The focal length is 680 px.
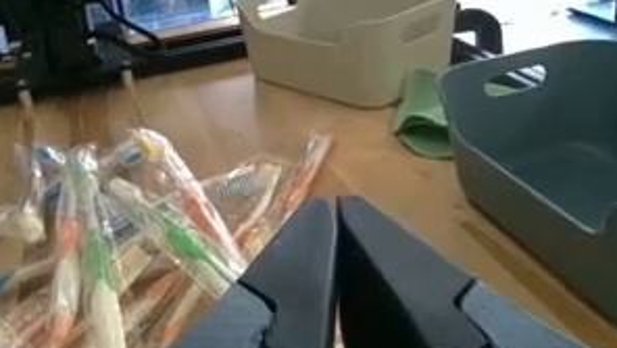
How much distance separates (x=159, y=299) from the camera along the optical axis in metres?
0.37

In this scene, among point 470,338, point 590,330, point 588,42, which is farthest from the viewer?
point 588,42

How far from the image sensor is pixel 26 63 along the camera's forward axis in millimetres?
727

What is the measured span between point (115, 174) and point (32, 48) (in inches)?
12.44

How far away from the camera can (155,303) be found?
37.0 cm

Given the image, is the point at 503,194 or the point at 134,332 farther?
the point at 503,194

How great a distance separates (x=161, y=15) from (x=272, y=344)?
385.0cm

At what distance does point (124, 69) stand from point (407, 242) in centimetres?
67.0

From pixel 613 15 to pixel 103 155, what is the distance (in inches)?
133.85

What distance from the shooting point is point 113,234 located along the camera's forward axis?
40.3 centimetres

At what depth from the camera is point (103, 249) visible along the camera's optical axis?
1.275ft

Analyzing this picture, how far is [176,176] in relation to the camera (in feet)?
1.44

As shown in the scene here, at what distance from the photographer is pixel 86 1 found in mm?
684

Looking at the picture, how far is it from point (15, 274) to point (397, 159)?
27.5 cm

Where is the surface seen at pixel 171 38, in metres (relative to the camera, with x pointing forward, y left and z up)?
(0.786, 0.163, 0.161)

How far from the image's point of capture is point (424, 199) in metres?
0.46

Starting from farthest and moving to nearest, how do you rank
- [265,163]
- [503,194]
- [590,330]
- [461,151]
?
[265,163] → [461,151] → [503,194] → [590,330]

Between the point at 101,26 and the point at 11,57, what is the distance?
0.14 metres

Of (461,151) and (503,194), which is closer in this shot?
(503,194)

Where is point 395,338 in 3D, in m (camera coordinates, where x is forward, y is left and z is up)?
(0.073, -0.009, -0.017)

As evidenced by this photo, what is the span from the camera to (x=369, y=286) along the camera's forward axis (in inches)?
3.21

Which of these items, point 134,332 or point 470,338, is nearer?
point 470,338

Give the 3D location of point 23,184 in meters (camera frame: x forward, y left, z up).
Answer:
(0.525, 0.225, -0.008)
